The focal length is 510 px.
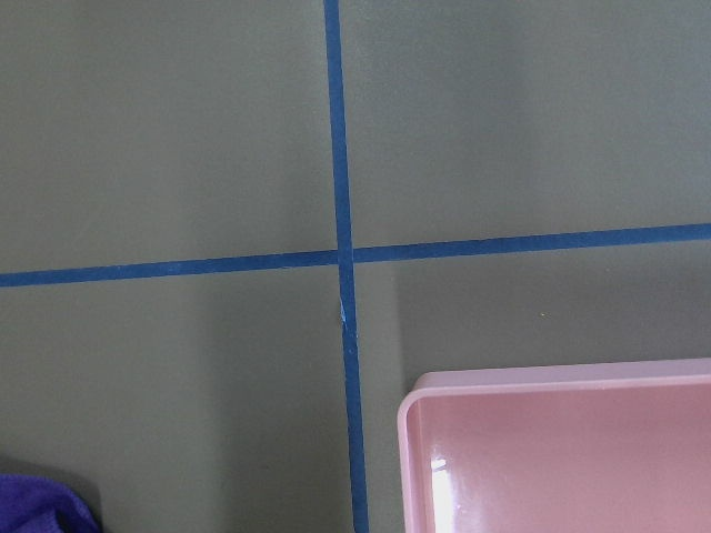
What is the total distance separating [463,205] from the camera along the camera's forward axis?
0.345m

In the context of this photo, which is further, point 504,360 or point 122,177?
point 122,177

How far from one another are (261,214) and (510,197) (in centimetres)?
17.0

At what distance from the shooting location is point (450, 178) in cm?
34.6

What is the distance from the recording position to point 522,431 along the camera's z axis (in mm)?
331

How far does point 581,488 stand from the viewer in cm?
32.5

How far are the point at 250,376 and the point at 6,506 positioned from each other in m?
0.200

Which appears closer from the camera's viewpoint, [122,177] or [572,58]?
[572,58]

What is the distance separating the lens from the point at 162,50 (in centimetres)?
37.0

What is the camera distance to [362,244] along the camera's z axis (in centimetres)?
35.0

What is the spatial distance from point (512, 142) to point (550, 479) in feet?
0.722

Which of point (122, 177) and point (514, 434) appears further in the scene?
point (122, 177)

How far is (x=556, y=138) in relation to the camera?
341mm

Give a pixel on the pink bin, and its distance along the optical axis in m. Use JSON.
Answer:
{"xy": [557, 455], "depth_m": 0.328}

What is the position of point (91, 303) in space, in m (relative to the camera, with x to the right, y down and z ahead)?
(-0.190, 0.028, 0.368)

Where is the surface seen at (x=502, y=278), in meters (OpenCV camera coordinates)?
(0.097, 0.009, 0.340)

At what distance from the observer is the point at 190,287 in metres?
0.361

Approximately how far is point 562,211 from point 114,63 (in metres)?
0.333
